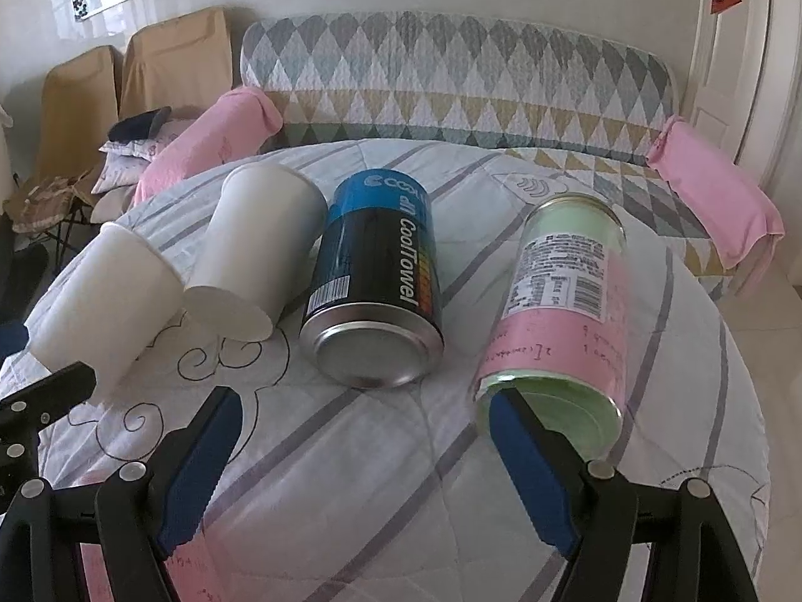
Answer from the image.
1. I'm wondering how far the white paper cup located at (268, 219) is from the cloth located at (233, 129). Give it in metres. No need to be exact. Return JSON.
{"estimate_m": 0.88}
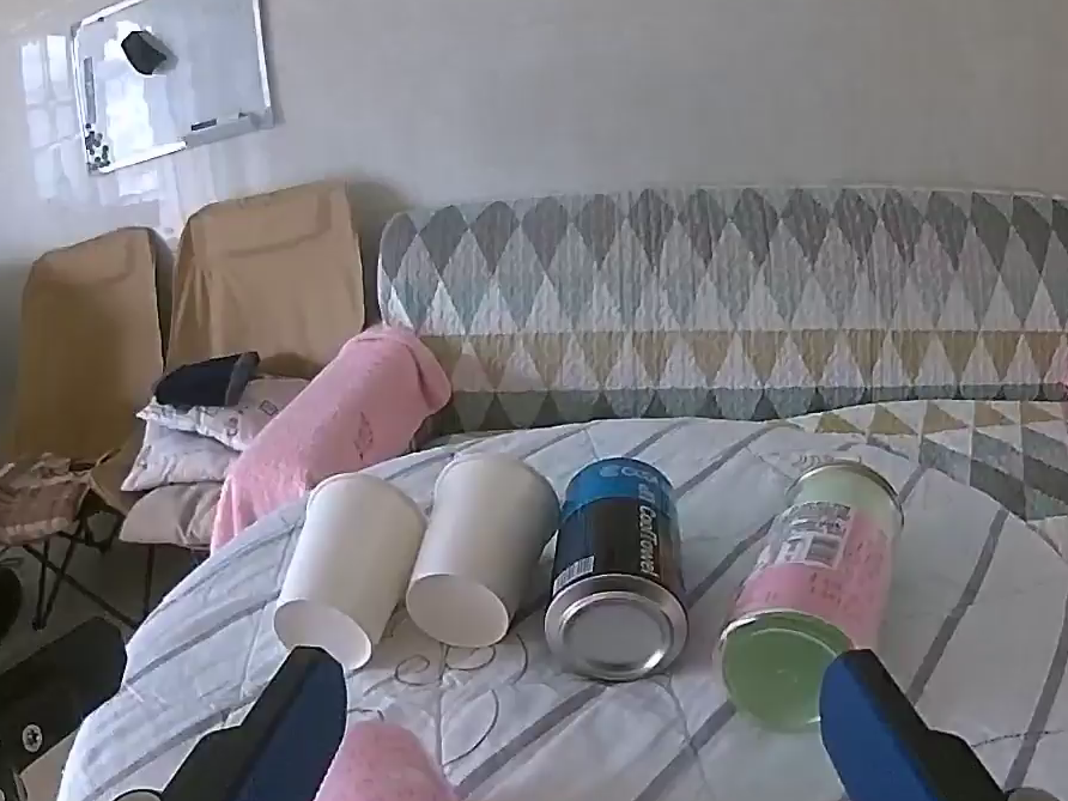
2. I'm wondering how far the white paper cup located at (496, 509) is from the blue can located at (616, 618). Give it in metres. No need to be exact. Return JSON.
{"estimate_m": 0.09}
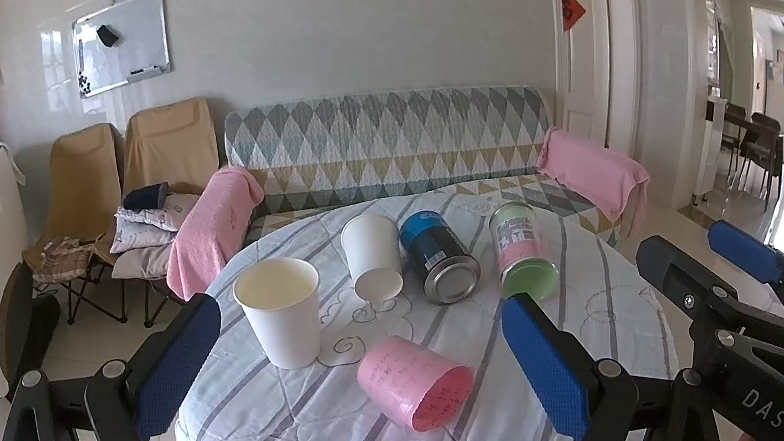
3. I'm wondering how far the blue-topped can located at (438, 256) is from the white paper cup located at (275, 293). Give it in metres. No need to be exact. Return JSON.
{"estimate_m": 0.17}
